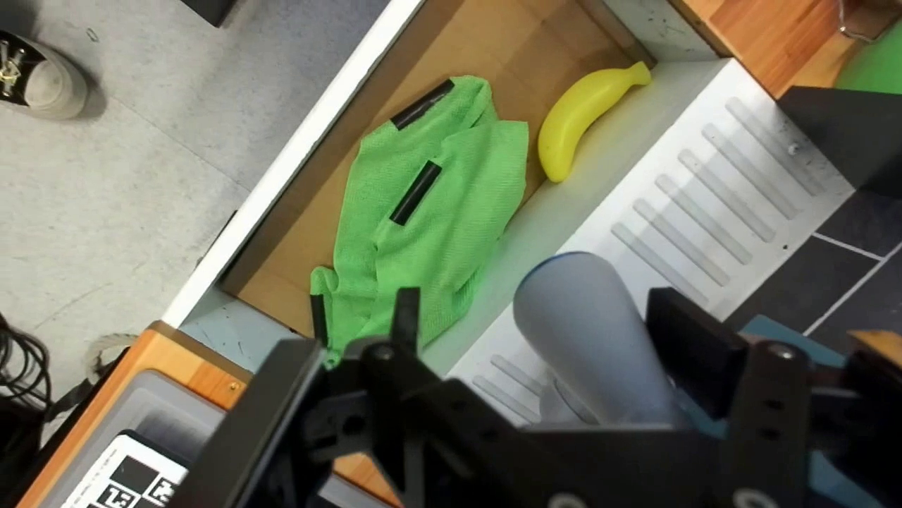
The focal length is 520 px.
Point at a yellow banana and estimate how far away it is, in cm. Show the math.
Location: (582, 118)
Edges: (540, 164), (624, 67)
Span in the image = √((624 − 540)² + (164 − 67)²) = 128 px
Real span ≈ 8.5 cm
Depth = focal length × real span / span in the image = 520 × 8.5 / 128 = 34.5 cm
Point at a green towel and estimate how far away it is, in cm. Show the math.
Location: (437, 219)
Edges: (345, 190), (488, 260)
Span in the image = √((488 − 345)² + (260 − 190)²) = 159 px
Real span ≈ 11.3 cm
Depth = focal length × real span / span in the image = 520 × 11.3 / 159 = 37.0 cm
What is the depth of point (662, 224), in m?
0.308
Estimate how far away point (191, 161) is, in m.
0.845
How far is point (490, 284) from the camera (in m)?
0.352
